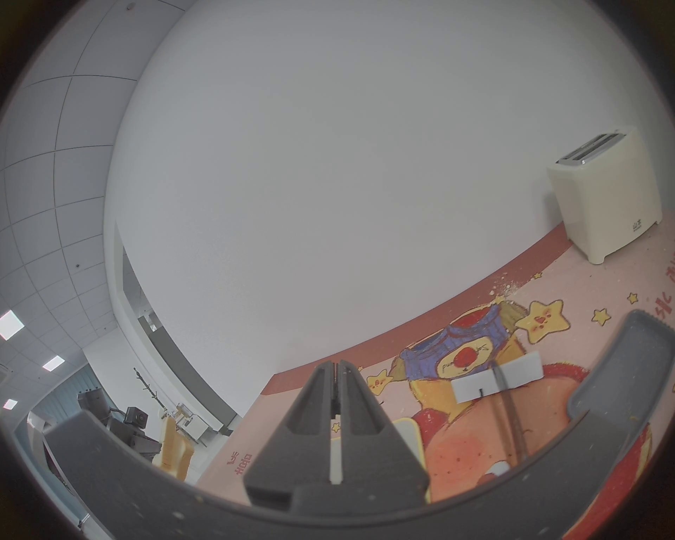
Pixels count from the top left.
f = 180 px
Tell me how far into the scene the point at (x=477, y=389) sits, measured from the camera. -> About 160 mm.
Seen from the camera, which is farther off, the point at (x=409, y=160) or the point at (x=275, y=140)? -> The point at (x=275, y=140).
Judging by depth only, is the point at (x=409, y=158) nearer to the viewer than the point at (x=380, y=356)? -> Yes.
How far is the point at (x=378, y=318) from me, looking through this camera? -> About 449 mm.
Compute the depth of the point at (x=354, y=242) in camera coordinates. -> About 408 mm.
